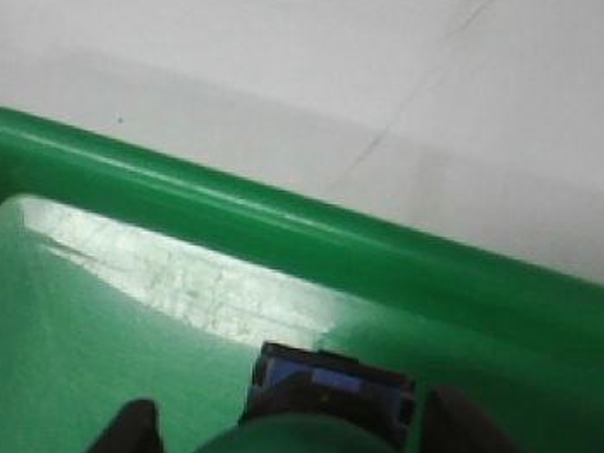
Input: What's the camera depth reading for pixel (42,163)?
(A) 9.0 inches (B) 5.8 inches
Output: (A)
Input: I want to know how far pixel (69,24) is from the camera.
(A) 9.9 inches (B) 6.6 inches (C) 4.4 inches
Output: (A)
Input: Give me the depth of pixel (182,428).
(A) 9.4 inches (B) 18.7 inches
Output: (A)
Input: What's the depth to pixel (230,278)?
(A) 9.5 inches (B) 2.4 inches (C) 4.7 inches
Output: (A)
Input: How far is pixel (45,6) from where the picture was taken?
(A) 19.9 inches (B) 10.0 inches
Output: (B)
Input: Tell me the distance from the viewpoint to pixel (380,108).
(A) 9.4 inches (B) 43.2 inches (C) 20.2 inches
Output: (A)
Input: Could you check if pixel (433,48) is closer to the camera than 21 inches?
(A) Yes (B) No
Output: (A)
